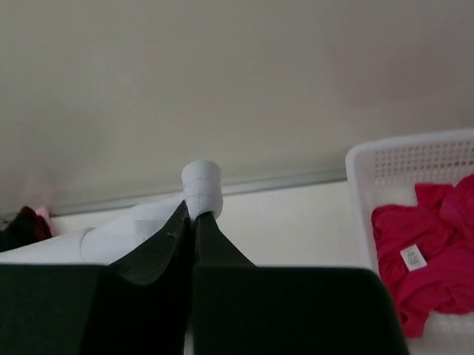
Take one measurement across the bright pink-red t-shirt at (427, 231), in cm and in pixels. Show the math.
True size ≈ 21.7 cm
Edges: (420, 183), (439, 312)
Size in pixels = √((439 − 420)² + (312 − 183)²) = 130 px
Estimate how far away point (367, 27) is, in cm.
44.2
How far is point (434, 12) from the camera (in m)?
0.42
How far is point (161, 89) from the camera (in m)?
0.55
